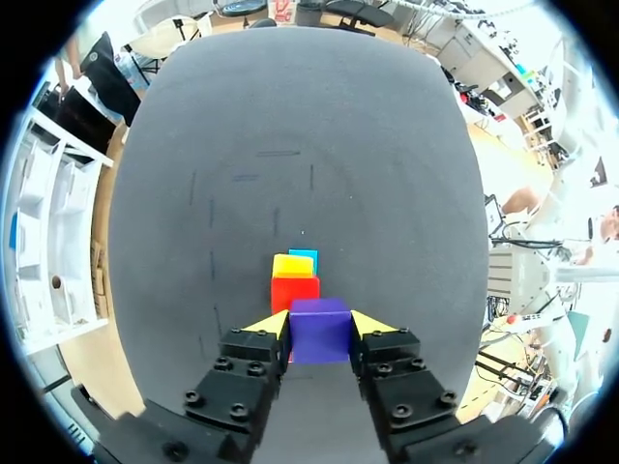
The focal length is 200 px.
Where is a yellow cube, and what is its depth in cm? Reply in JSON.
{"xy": [286, 265], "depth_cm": 15.5}
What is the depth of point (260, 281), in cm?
23.4
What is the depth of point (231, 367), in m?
0.06
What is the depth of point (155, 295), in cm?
20.9
